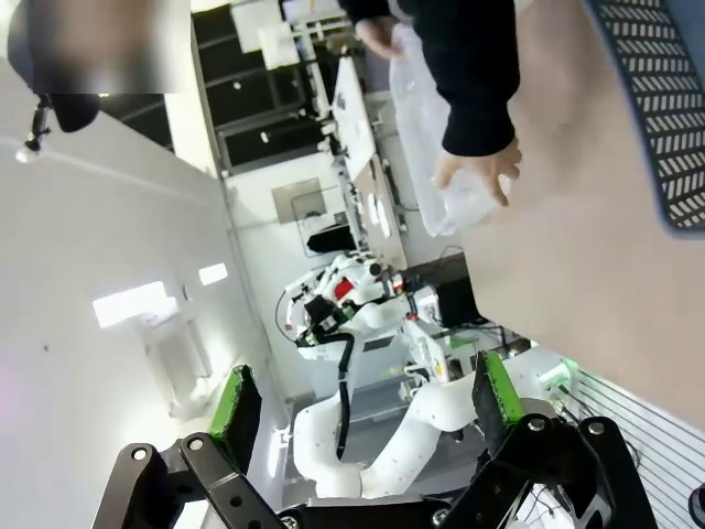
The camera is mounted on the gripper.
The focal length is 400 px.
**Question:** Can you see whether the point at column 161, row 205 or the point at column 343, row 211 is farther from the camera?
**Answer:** The point at column 343, row 211.

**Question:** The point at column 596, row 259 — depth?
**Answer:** 0.52m.

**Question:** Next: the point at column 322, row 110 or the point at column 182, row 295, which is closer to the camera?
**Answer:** The point at column 182, row 295.

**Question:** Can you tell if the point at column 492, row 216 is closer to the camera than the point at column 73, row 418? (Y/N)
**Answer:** Y.

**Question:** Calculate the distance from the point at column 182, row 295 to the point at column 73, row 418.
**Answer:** 1.93m.

